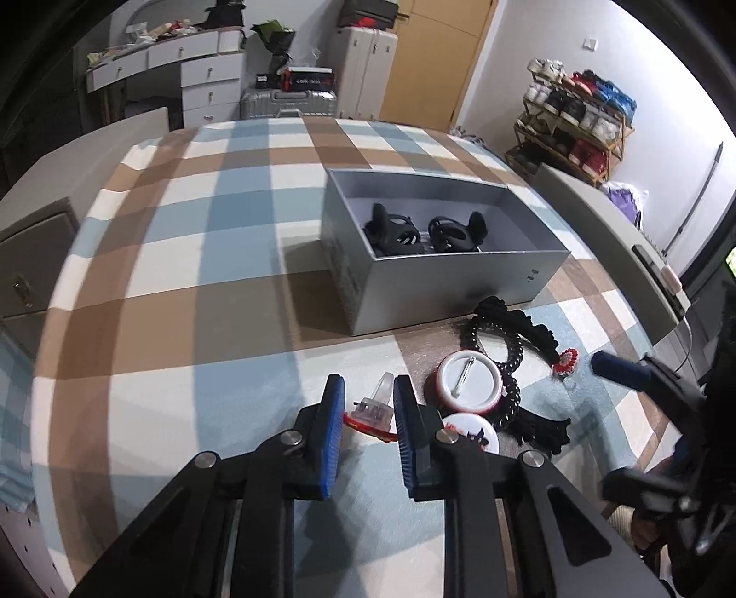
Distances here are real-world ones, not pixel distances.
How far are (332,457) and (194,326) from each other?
13.2 cm

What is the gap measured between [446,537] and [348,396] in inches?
4.27

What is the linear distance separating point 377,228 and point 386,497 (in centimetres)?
17.2

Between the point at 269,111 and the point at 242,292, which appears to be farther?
the point at 269,111

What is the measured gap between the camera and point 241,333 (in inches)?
6.37

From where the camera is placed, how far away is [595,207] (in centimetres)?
39.2

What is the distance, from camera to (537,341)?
0.195 m

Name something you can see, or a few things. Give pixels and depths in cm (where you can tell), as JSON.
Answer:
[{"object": "checked cloth", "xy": [207, 276], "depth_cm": 18.1}, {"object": "grey open box", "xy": [460, 294], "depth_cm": 17.8}, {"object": "black braided band", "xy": [538, 331]}, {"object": "shoe rack", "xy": [574, 119], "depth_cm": 88.7}, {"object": "red flower charm", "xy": [567, 361], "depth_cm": 18.2}]

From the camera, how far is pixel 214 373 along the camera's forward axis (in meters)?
0.143

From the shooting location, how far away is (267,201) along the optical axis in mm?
247

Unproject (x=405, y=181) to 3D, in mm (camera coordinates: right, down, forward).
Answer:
(29, -104, 203)

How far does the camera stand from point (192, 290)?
0.172m

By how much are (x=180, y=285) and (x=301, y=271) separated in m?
0.093

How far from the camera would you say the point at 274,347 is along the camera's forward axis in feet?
0.529

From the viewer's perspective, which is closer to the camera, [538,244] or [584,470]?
[584,470]

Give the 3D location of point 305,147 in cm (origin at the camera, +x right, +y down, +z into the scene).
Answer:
(-8.9, -23.6, 34.3)

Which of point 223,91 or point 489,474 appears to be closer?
point 489,474

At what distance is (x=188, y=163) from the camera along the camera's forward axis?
0.279m
